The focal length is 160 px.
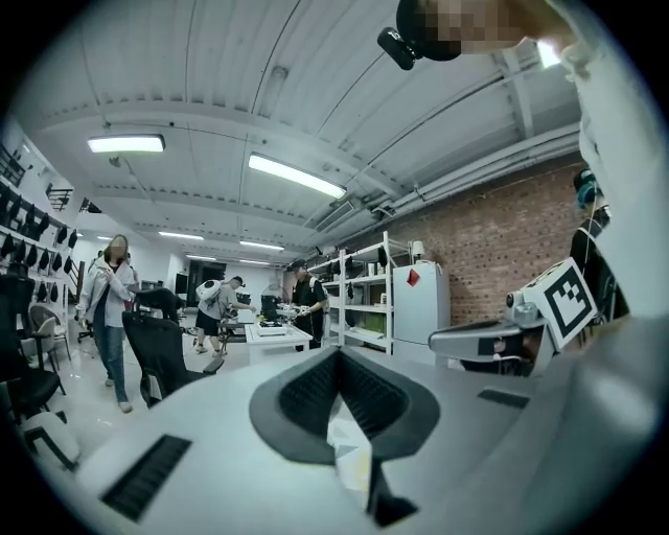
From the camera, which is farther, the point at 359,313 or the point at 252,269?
the point at 252,269

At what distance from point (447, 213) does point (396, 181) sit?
2.960 ft

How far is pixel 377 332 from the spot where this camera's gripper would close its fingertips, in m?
2.288

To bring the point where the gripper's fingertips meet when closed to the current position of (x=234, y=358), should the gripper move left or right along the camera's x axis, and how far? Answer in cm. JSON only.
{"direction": "left", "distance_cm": 173.7}

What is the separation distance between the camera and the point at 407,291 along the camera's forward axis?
1.642 meters

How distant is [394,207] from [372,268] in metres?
0.998

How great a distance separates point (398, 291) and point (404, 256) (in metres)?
0.878

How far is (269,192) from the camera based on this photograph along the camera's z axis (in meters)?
2.478

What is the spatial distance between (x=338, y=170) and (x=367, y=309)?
198.8 cm

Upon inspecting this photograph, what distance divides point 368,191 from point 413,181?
73.6cm

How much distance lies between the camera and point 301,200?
2.741 metres

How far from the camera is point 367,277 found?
213.8 centimetres

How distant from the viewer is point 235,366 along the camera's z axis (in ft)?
6.589

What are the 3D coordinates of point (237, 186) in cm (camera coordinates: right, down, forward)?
(-161.2, -138.8, 222.3)

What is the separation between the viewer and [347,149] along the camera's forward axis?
1.650m

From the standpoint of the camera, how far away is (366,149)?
5.340 ft

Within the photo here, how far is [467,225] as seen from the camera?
5.216 feet

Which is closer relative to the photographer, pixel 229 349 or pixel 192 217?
pixel 229 349

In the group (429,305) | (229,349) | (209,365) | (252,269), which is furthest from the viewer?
(252,269)

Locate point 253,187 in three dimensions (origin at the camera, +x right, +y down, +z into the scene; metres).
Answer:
(-1.351, -1.373, 2.304)

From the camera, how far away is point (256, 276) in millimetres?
5086

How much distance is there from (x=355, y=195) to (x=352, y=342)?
2.637m

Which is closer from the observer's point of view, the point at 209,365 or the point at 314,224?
the point at 209,365

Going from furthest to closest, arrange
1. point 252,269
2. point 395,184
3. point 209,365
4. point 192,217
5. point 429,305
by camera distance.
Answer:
point 252,269 > point 192,217 > point 395,184 > point 429,305 > point 209,365

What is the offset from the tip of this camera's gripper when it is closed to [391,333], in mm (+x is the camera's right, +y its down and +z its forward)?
(683, 728, 1634)

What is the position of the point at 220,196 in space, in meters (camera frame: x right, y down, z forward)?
(-2.140, -1.358, 2.426)

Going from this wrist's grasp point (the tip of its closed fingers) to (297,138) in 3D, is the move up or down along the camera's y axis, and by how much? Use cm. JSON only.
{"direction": "up", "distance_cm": 140.4}
